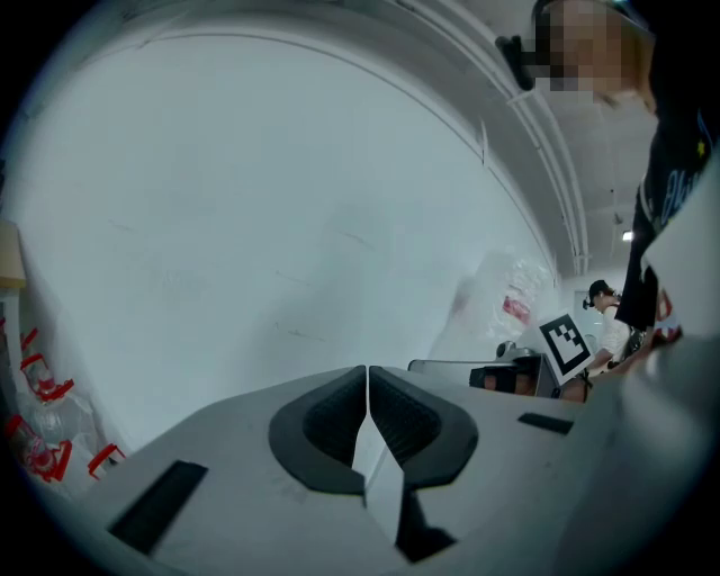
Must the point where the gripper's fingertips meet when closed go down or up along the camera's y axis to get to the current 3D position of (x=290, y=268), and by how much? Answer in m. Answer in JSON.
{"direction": "up", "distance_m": 0.100}

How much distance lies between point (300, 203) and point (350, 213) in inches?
5.36

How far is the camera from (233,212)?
1.078ft

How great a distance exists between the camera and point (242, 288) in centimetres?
34.3

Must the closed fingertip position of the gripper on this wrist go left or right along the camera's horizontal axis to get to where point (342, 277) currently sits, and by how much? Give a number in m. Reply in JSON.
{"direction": "left", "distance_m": 0.057}

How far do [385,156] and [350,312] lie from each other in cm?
53.6

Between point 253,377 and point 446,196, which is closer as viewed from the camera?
point 253,377

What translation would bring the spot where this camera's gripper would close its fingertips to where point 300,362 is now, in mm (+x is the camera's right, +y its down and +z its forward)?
(-161, 137, 288)

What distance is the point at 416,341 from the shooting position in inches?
21.71

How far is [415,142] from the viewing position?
57.0 centimetres

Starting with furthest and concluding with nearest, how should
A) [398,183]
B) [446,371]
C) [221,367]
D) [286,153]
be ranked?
[398,183] > [286,153] > [221,367] > [446,371]

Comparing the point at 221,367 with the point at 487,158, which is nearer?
the point at 221,367

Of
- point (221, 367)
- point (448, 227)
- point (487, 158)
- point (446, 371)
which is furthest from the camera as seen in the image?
point (487, 158)

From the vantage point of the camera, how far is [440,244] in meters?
0.60

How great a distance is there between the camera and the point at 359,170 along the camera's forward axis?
46.1 centimetres

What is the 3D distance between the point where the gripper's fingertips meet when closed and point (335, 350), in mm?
354

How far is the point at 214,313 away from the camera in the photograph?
315 millimetres

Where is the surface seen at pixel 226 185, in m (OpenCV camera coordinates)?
(-0.332, -0.254, 0.316)

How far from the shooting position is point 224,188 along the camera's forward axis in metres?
0.31

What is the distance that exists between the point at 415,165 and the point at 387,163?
14.3 cm

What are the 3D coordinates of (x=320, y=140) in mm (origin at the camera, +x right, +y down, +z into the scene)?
(-124, -444, 407)

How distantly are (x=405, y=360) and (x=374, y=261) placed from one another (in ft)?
1.12

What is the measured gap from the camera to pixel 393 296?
1.671 ft

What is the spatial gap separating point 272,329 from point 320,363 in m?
0.15

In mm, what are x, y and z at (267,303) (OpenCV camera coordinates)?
(-220, 36, 367)

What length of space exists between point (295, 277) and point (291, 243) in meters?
0.08

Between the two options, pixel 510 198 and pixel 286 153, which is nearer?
pixel 286 153
